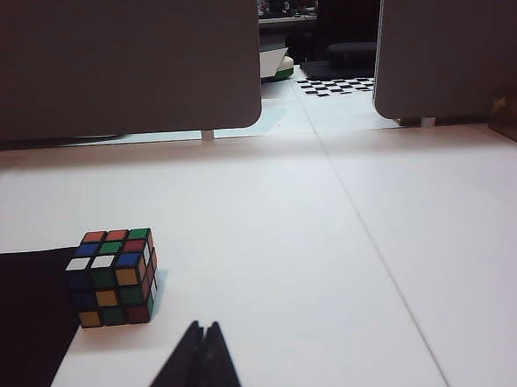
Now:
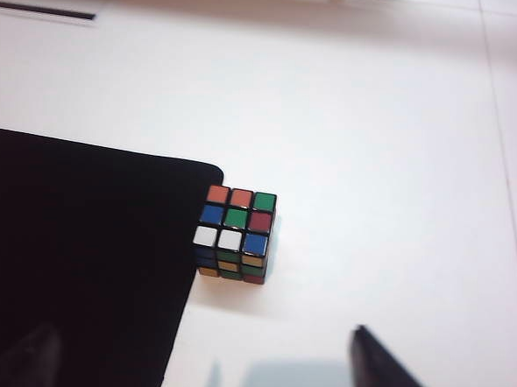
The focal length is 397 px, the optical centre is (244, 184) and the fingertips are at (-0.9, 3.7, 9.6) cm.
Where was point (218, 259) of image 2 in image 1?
[95, 289]
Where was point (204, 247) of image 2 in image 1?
[78, 272]
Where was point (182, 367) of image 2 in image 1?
out of view
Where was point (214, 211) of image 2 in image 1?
[88, 247]
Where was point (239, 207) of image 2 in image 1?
[114, 240]
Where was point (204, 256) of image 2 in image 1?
[80, 288]
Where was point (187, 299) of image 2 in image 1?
[67, 350]
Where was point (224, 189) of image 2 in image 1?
[100, 232]
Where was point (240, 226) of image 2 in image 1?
[113, 251]
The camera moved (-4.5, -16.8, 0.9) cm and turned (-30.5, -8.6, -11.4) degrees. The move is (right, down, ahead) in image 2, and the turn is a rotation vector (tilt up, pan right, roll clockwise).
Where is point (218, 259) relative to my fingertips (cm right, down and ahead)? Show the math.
In image 1: (95, 289)
Lens distortion: small
With the camera's turn undone = (95, 289) rotated by (30.5, 8.6, 11.4) degrees = (162, 48)
Parallax in y = 48 - 259 = -211 px
Pixels from centre = 48 - 184 = -136 px
Depth = (focal length × move down - pixels from centre × move ahead) / parallax = (397 × (-16.8) - (-136) × 0.9) / (-211) = (-6669.6 - (-122.4)) / (-211) = -6547.2 / (-211) = 31.0 cm
Right of the camera = (x - centre x) × depth / focal length = (218 - 244) × 31.0 / 397 = -2.0 cm
Down from the camera = (y - centre y) × depth / focal length = (259 - 184) × 31.0 / 397 = 5.9 cm
From the fingertips = (right, down, depth) - fingertips = (-2.0, 5.9, 31.0) - (-0.9, 3.7, 9.6) = (-1.1, 2.2, 21.4) cm
Is that point where the fingertips would close? no
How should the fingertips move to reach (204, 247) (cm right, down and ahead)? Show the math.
In image 1: (78, 272)
Lens distortion: small
With the camera's turn undone = (78, 272) rotated by (30.5, 8.6, 11.4) degrees = (147, 28)
Parallax in y = 28 - 247 = -219 px
Pixels from centre = 28 - 184 = -156 px
Depth = (focal length × move down - pixels from centre × move ahead) / parallax = (397 × (-16.8) - (-156) × 0.9) / (-219) = (-6669.6 - (-140.4)) / (-219) = -6529.2 / (-219) = 29.8 cm
Right of the camera = (x - centre x) × depth / focal length = (204 - 244) × 29.8 / 397 = -3.0 cm
Down from the camera = (y - centre y) × depth / focal length = (247 - 184) × 29.8 / 397 = 4.7 cm
From the fingertips = (right, down, depth) - fingertips = (-3.0, 4.7, 29.8) - (-0.9, 3.7, 9.6) = (-2.1, 1.0, 20.2) cm
Is that point where the fingertips would close? no
